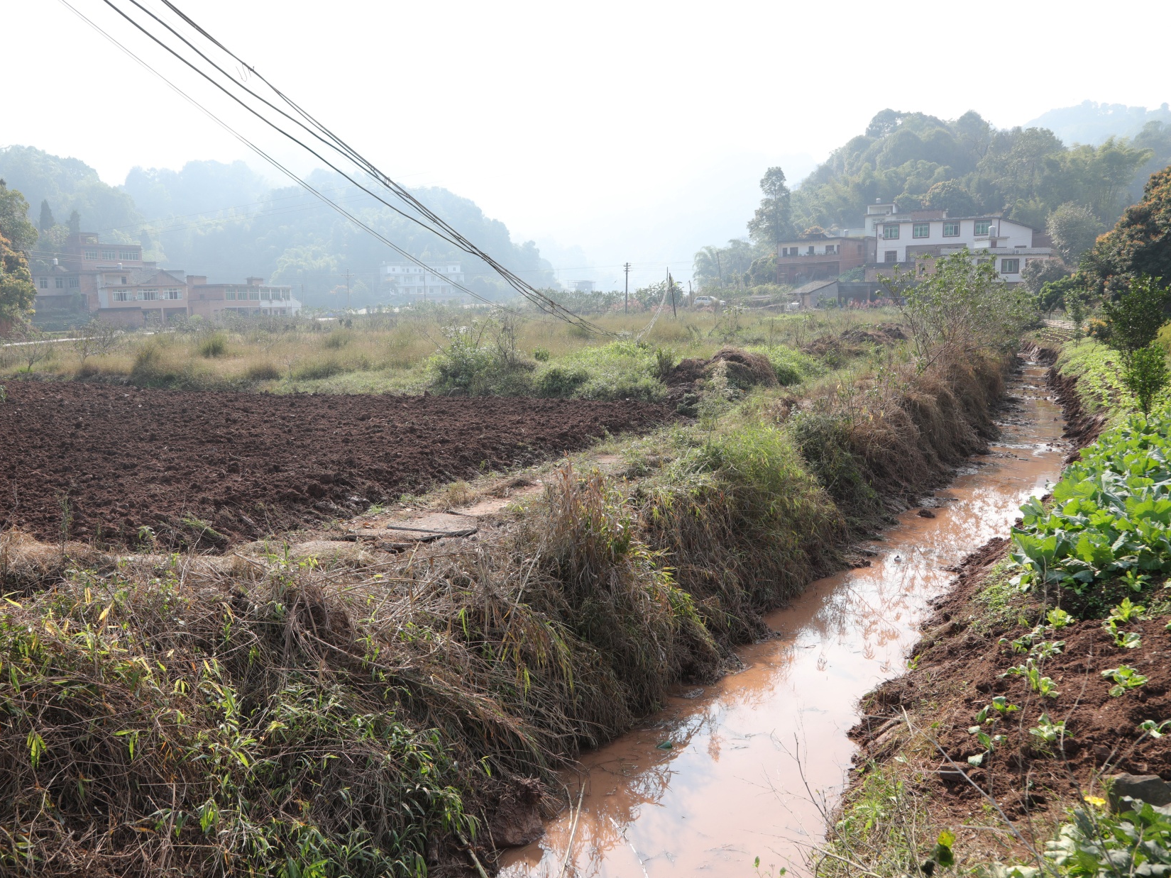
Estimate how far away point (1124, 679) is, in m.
3.69
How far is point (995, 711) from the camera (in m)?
4.05
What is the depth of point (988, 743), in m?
3.76
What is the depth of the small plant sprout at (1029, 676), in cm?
406.2
